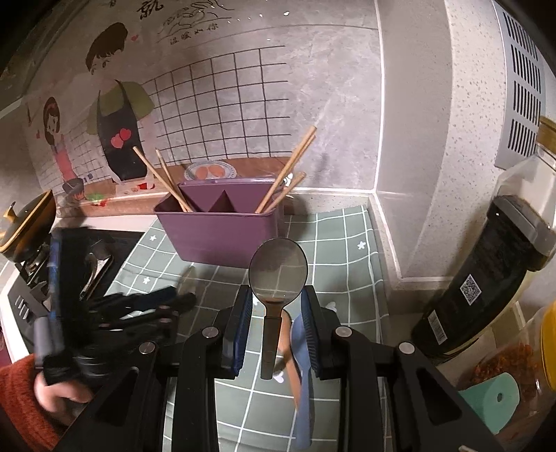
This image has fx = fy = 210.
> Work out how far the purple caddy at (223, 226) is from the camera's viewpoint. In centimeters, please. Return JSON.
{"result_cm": 26.9}
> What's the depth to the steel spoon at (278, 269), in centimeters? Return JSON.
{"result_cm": 11.9}
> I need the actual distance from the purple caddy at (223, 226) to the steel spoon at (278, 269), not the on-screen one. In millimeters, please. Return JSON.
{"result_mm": 168}
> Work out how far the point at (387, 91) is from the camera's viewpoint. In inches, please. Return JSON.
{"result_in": 8.9}
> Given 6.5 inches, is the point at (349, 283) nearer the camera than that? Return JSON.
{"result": false}
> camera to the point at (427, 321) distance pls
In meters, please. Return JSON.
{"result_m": 0.175}
